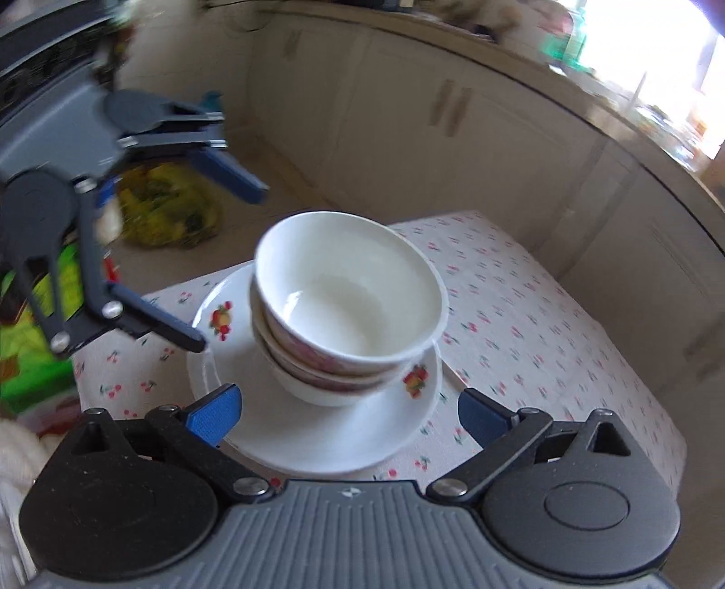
- Pick the nearer of the spot at 283,378 and the spot at 412,37.
= spot at 283,378
- What distance is the spot at 302,173 from the camera at? In centimeters, please. Number only.
= 134.1
- Depth of the spot at 483,376 minus depth of the spot at 431,383? In centimeters, please. Number only.
= 7.5
- How far is the spot at 283,378 to the spot at 483,376? In centimeters, please. Number only.
= 20.5
- does the spot at 385,341 sit further than 40 cm away from the lens
= no
- how far away is the spot at 479,374 from the camera in this shot
In centimeters, please. Number only.
= 30.3
